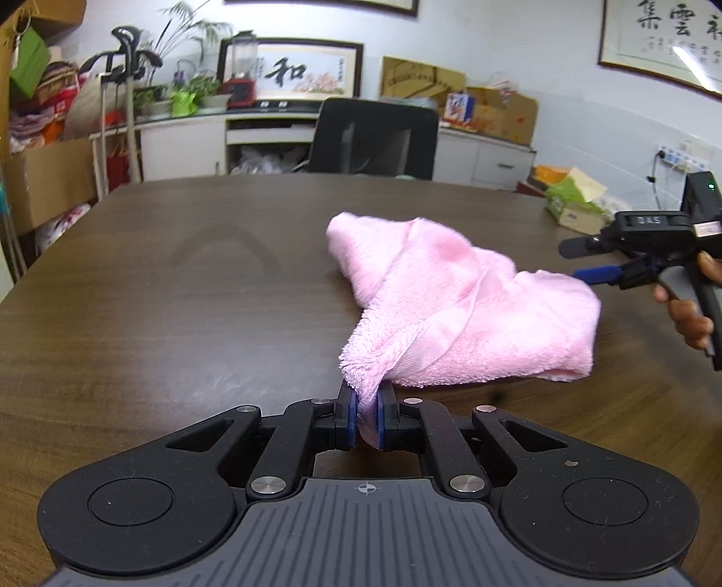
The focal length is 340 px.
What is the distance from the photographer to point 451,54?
1.72 meters

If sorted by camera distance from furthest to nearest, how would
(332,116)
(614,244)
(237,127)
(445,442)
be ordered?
(237,127) > (332,116) > (614,244) > (445,442)

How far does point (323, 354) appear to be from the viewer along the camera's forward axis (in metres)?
0.21

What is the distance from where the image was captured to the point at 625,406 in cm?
19.0

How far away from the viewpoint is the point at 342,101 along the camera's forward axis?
3.439ft

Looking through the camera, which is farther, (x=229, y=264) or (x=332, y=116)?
(x=332, y=116)

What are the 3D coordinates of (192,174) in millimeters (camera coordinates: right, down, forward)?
(-805, -602, 1301)

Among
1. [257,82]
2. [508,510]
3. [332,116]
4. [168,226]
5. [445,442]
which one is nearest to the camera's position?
[508,510]

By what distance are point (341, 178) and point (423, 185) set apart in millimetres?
153

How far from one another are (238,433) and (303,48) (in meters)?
2.15

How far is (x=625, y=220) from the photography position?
0.698ft

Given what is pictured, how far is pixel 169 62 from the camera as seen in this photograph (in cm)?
124.6

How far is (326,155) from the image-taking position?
1.13m

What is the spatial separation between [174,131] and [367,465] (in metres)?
1.58

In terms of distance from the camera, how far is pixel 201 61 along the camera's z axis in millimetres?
1354

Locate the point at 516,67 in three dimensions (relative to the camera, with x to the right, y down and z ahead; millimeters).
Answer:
(957, -1547, 1617)

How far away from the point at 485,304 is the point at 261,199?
13.48 inches

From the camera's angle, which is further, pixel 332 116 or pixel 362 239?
pixel 332 116

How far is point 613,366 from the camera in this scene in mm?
227

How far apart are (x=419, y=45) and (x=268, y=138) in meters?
1.24

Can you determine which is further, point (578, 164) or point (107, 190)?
point (578, 164)

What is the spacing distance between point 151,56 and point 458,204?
1.43m

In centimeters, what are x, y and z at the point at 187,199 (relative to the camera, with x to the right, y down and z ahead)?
(-26.0, -15.3, 41.5)
